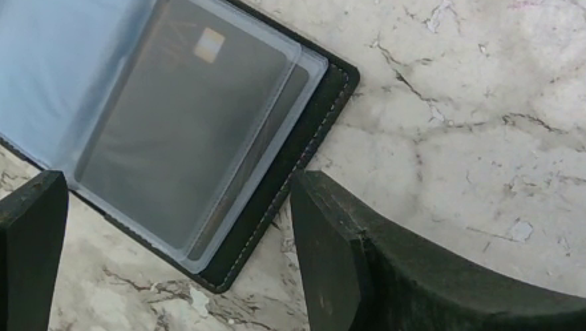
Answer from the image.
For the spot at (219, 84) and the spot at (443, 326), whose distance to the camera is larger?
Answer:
the spot at (219, 84)
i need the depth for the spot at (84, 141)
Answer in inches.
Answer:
8.7 inches
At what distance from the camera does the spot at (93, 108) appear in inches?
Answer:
8.6 inches
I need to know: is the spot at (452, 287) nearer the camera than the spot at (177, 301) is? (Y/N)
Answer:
Y
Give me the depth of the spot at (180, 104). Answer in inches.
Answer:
8.3 inches
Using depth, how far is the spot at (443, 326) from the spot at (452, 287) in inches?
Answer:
0.6 inches
